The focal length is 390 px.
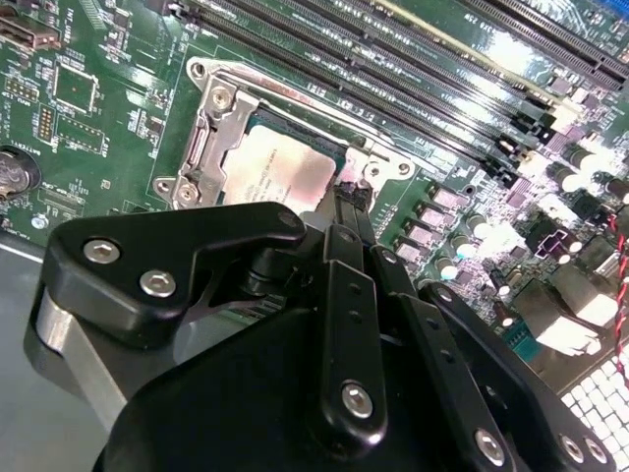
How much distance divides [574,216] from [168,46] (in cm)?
19.0

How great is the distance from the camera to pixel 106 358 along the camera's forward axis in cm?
6.7

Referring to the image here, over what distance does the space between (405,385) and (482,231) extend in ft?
0.38

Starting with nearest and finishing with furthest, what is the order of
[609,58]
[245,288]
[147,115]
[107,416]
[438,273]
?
[107,416]
[245,288]
[609,58]
[147,115]
[438,273]

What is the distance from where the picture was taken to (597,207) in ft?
0.53

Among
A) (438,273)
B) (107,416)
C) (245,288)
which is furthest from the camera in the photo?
(438,273)

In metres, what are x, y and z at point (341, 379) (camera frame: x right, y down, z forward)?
(0.005, 0.024, 0.065)

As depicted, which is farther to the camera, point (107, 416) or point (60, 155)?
point (60, 155)

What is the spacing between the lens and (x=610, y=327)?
17.4 cm

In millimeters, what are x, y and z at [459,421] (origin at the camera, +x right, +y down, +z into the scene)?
(25, 33, 67)

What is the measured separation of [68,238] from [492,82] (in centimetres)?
15.0

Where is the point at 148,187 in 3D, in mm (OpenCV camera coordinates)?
(-77, -22, 181)

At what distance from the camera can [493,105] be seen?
15.2cm

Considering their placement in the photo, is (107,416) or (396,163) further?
(396,163)

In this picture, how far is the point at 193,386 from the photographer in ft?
0.20

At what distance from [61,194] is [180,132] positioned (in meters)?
0.07

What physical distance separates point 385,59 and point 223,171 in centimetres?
8.0

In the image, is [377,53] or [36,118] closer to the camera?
[377,53]

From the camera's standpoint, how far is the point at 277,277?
0.359 feet

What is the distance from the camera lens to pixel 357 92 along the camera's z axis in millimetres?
153

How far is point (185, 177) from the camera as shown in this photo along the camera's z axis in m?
0.17

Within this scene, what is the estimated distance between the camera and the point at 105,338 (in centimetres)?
7.0

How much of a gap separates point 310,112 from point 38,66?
112 millimetres
